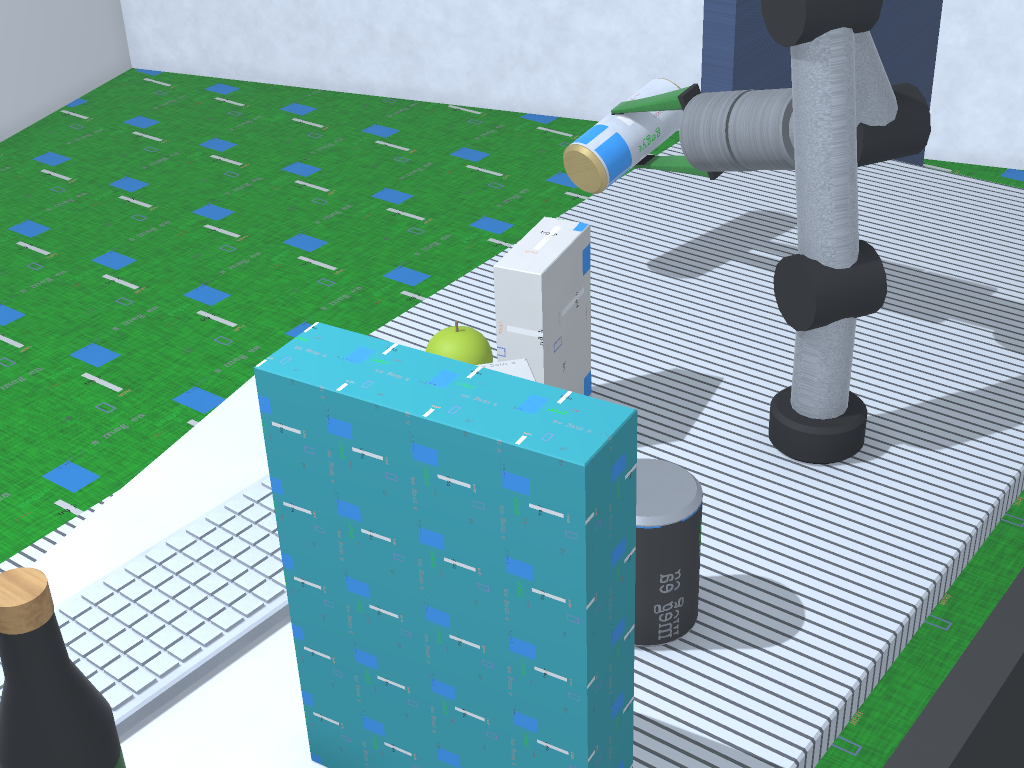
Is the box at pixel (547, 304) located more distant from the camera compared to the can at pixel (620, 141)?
Nope
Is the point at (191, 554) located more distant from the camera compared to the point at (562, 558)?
Yep
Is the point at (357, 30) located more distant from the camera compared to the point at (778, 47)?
Yep
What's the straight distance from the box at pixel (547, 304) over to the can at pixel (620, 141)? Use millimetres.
295 millimetres
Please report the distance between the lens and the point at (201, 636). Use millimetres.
994 millimetres
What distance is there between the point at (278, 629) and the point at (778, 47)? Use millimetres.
1525 millimetres
